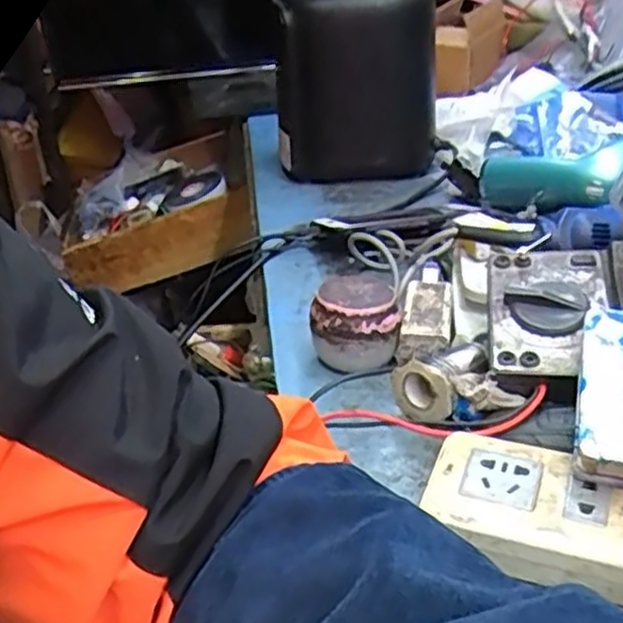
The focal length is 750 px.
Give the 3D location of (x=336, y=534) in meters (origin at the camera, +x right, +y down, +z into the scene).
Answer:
(0.009, 0.082, 0.274)

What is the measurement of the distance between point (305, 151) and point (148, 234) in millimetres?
478

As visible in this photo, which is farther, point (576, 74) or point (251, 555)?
point (576, 74)

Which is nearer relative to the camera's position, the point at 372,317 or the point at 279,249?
the point at 372,317

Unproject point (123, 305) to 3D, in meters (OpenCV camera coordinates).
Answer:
(-0.082, -0.003, 0.329)

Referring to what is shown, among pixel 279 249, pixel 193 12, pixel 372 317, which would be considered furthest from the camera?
pixel 193 12

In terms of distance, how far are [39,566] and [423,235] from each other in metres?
0.528

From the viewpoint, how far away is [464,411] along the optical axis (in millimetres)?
458

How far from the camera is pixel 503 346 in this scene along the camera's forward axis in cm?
46.1

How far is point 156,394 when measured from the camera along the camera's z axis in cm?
30.4

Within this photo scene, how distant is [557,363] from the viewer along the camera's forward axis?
1.456ft

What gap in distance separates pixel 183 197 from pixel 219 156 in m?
0.121

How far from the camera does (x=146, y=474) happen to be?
0.921 feet

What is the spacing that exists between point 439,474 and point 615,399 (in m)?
0.098

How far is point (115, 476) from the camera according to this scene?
0.275 meters

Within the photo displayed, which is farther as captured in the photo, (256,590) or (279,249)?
(279,249)

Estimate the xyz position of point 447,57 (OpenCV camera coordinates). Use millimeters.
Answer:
(189, -353, 1059)

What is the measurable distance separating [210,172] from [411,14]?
0.638 metres

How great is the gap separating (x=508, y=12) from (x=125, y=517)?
3.163 feet

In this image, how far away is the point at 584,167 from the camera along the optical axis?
70.2cm

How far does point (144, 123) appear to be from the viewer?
1.855 m

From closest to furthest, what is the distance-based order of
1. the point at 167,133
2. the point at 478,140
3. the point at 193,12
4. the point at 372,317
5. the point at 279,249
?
the point at 372,317, the point at 279,249, the point at 478,140, the point at 193,12, the point at 167,133

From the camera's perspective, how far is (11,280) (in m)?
0.273
